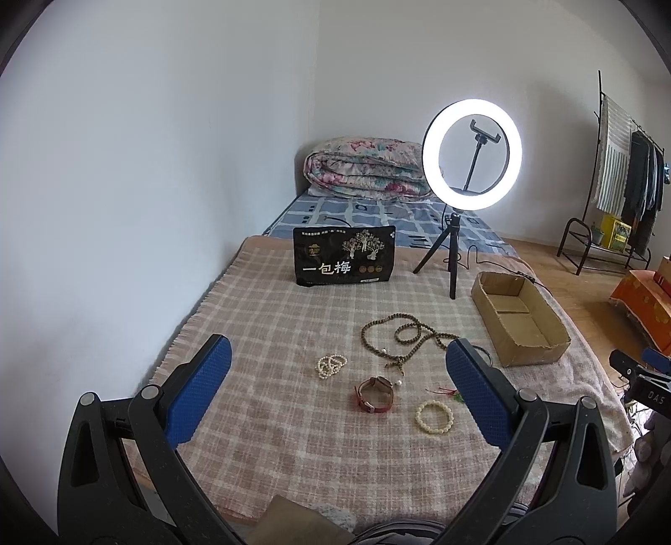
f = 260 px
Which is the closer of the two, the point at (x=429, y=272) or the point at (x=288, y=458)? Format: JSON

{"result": "point at (x=288, y=458)"}

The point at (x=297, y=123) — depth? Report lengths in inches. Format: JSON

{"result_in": 46.4}

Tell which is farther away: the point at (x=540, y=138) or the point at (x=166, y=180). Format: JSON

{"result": "point at (x=540, y=138)"}

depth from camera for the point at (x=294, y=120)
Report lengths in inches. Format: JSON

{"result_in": 43.6}

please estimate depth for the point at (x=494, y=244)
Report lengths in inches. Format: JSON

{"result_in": 36.6}

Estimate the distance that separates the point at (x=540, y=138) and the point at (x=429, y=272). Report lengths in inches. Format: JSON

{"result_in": 72.2}

